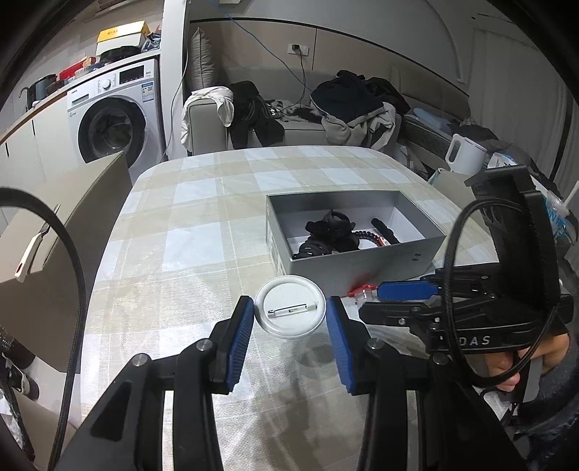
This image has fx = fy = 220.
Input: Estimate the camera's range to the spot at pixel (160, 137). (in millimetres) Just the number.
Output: 1008
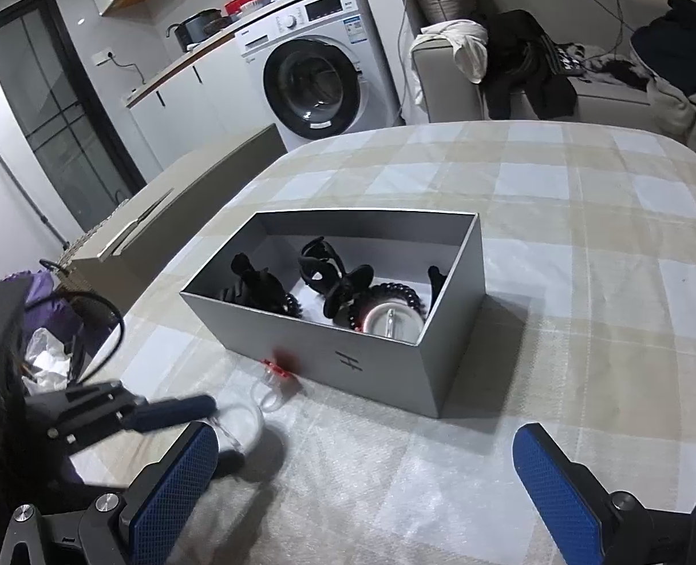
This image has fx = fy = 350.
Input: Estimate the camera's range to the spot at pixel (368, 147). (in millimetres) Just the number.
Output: 509
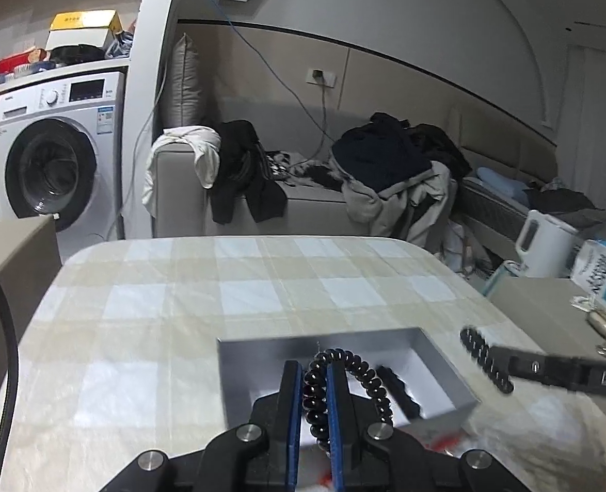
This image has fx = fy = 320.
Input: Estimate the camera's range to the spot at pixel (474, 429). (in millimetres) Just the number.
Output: 234
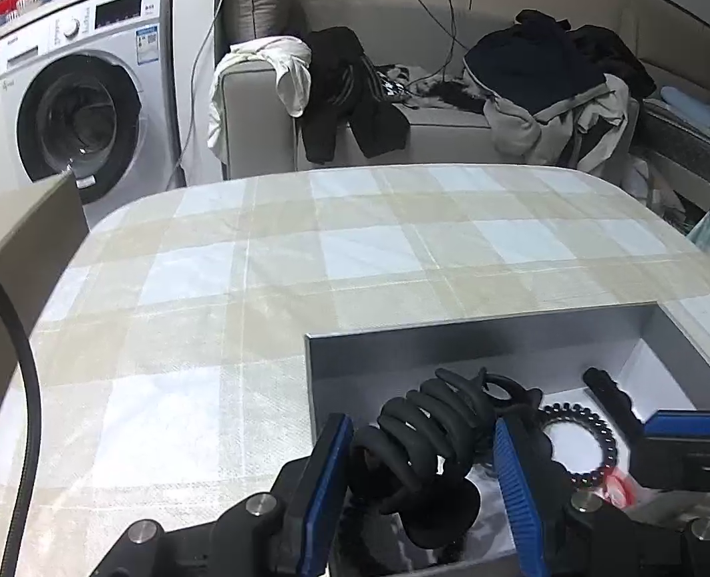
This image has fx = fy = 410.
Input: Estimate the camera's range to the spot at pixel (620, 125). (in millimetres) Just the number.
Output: 1085
